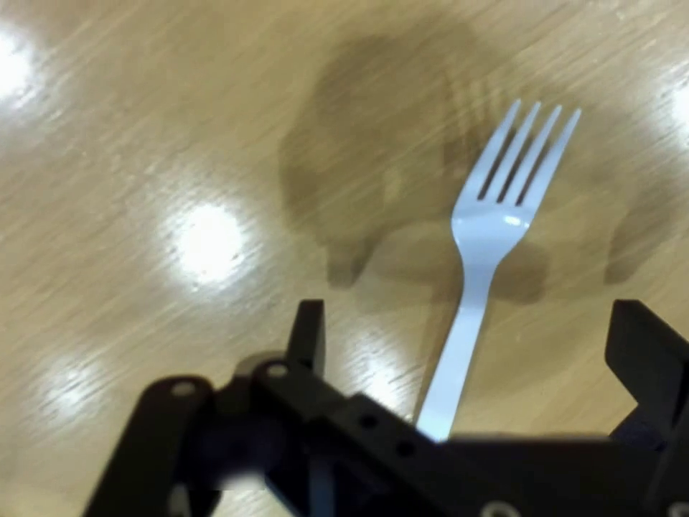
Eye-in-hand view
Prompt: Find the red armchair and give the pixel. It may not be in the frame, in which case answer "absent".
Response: absent

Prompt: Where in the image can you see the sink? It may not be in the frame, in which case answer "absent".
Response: absent

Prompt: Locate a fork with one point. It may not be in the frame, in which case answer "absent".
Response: (474, 286)

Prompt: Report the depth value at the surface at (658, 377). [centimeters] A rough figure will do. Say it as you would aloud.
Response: thirteen centimetres

